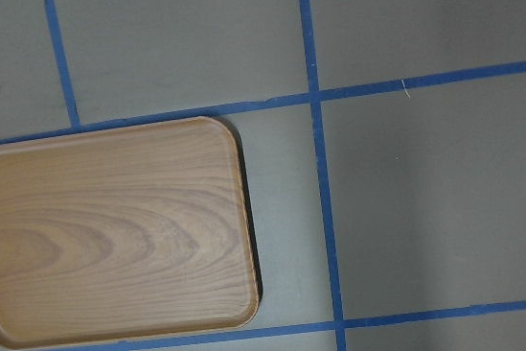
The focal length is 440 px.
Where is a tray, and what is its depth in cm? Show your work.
Location: (109, 235)
Edges: (92, 133), (121, 338)
Apparent size = sqrt((121 - 92)^2 + (338 - 133)^2) = 207 px
Real size ≈ 22.5 cm
Depth = focal length * real size / apparent size = 440 * 22.5 / 207 = 47.8 cm
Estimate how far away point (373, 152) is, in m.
0.440
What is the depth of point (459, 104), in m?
0.427
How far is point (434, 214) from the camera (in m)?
0.451
